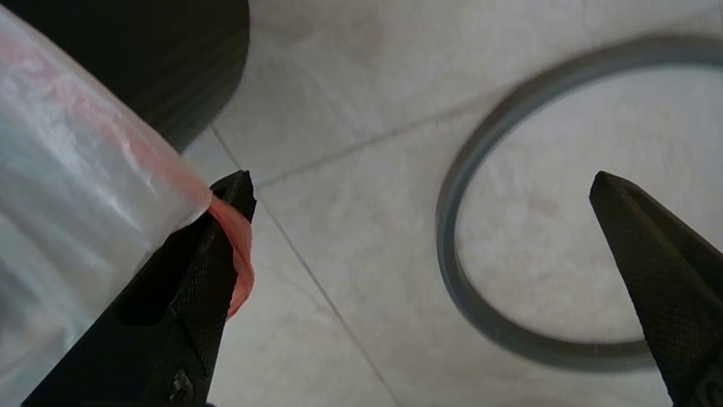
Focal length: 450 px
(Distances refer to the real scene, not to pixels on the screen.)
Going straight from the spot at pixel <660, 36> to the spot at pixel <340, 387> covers 38.1 centimetres.
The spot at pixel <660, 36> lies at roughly 23.5 centimetres from the camera.
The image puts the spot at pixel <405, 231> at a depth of 32.9 centimetres.
